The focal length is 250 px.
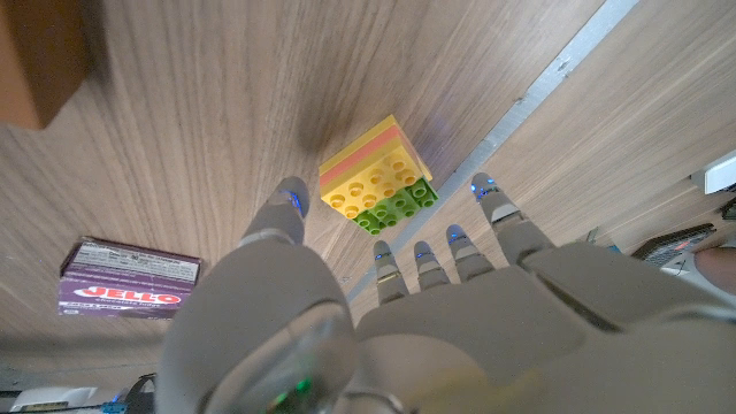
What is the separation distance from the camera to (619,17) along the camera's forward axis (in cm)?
14.1

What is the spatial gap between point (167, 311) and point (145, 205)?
0.116 metres

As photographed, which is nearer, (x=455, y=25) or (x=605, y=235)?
(x=455, y=25)

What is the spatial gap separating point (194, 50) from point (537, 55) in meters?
0.185

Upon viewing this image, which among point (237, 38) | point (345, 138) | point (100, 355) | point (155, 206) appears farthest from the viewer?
point (100, 355)

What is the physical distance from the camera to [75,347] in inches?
15.40

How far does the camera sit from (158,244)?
0.750 ft

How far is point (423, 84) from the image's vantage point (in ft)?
0.498

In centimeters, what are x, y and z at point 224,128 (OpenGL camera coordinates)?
(-8.7, 5.1, -15.4)

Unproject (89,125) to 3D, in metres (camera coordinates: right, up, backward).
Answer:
(-0.154, 0.048, -0.141)

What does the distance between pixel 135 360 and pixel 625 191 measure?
0.816m

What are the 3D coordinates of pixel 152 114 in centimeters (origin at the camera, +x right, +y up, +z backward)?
(-12.0, 5.3, -14.1)

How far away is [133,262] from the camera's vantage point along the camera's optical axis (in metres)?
0.218

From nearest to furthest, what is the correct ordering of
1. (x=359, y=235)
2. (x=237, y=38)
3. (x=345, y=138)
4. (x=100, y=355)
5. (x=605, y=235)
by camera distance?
(x=237, y=38) → (x=345, y=138) → (x=359, y=235) → (x=100, y=355) → (x=605, y=235)

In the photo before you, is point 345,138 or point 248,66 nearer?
point 248,66

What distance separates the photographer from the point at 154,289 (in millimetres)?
220

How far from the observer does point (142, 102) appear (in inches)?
5.34

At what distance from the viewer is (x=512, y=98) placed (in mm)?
169

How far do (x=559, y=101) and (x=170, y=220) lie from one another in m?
0.306

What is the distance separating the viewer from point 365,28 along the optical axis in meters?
0.125

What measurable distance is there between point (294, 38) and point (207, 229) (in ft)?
0.559

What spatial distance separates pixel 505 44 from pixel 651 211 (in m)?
0.538

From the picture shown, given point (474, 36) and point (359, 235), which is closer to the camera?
point (474, 36)
